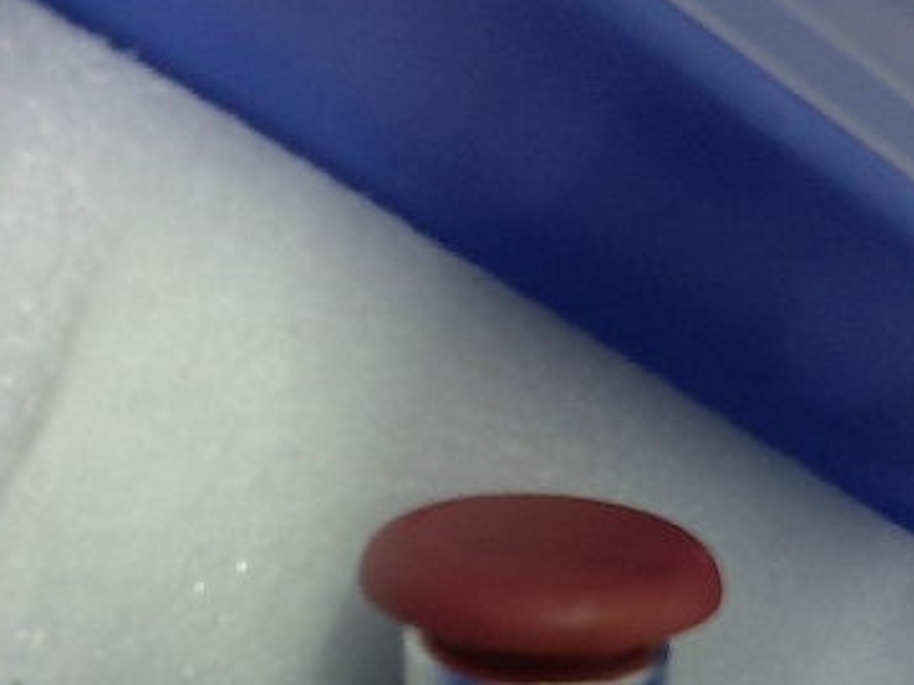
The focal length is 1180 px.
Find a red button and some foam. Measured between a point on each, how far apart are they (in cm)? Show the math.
Red button: at (523, 584), depth ≈ 12.1 cm
Foam: at (29, 393), depth ≈ 12.9 cm
Difference across the image ≈ 5.7 cm
Depth difference = 12.9 - 12.1 = 0.8 cm
Distance = sqrt(difference across the image^2 + depth difference^2) = sqrt(5.7^2 + 0.8^2) = 5.8 cm
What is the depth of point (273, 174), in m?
0.132
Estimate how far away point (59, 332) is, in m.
0.129
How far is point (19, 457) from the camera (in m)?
0.130
